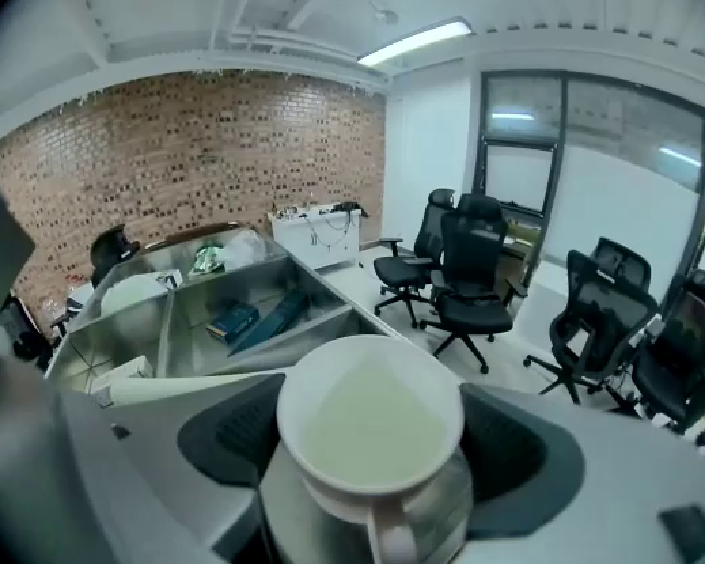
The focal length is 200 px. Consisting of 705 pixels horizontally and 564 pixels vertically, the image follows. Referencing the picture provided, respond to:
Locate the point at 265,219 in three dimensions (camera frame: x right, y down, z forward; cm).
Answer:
(-104.7, -74.2, 231.1)

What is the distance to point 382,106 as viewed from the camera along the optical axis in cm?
241.3

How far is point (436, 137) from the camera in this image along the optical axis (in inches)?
81.54

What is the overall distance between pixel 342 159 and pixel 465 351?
2.679 metres

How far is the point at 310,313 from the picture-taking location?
35.6 centimetres

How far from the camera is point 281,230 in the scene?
81.26 inches

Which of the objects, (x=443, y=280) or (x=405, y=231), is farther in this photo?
(x=405, y=231)

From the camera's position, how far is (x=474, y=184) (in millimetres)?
2143

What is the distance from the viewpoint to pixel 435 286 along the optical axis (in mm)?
1266

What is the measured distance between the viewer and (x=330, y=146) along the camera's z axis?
2.343 metres

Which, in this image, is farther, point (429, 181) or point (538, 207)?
point (429, 181)

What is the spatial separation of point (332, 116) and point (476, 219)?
220.6cm

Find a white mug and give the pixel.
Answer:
[366, 413]

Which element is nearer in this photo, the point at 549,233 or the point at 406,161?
the point at 549,233

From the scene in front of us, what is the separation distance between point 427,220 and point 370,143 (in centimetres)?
171.5

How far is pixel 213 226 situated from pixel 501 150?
9.244 ft

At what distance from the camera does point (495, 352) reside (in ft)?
4.682

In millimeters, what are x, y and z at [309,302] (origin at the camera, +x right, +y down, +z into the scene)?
(-79, 37, 367)
